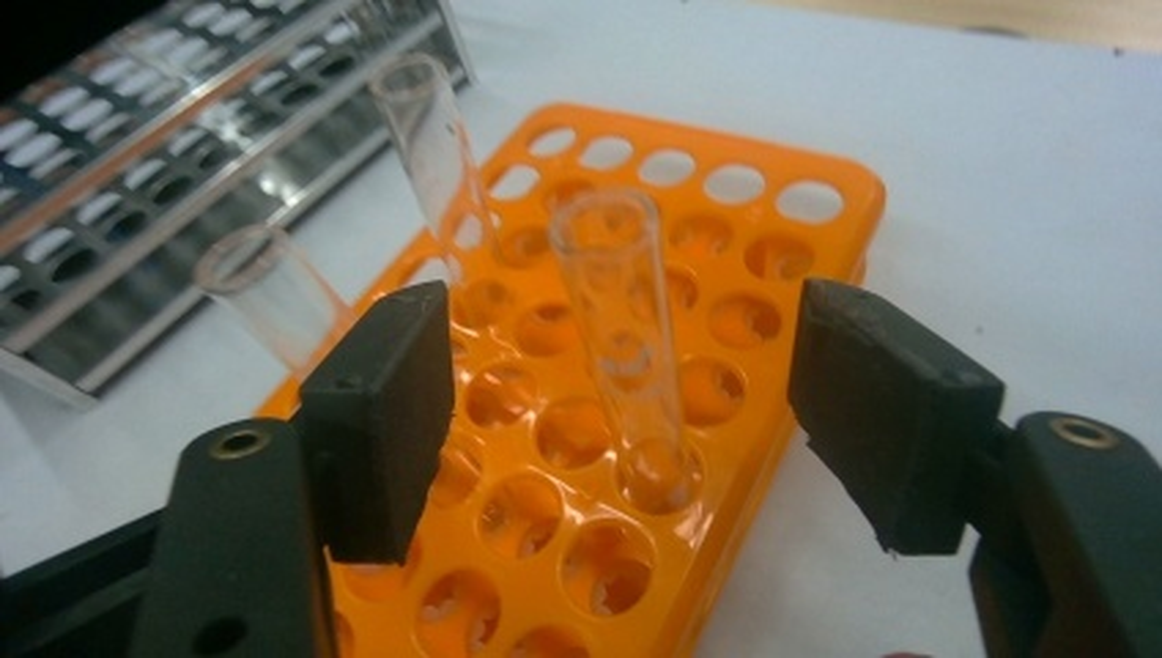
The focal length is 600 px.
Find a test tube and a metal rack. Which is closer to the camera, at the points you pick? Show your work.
Test tube: at (256, 275), depth ~ 9.0 cm
Metal rack: at (198, 127), depth ~ 25.1 cm
Comparison: 9.0 < 25.1
Answer: test tube
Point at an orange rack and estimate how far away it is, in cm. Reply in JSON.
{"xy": [546, 571], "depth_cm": 12.2}
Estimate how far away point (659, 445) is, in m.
0.116
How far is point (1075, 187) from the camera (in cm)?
20.9
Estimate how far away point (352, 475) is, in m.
0.070
